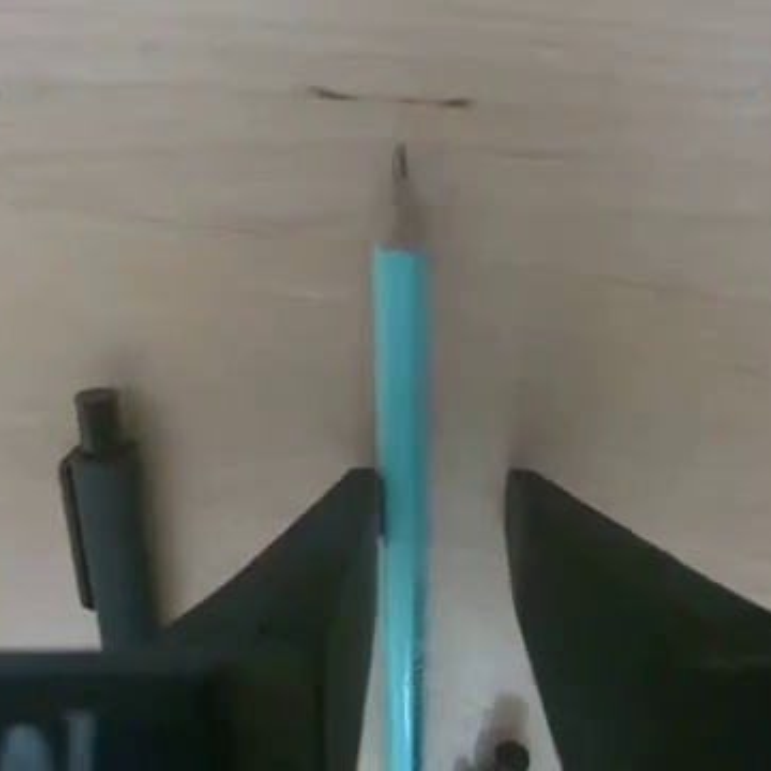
gripper centering move for the teal pencil: Left 1 cm, up 2 cm.
the black pen horizontal offset from tool tip: Left 6 cm.
depth of the black pen: 11 cm.
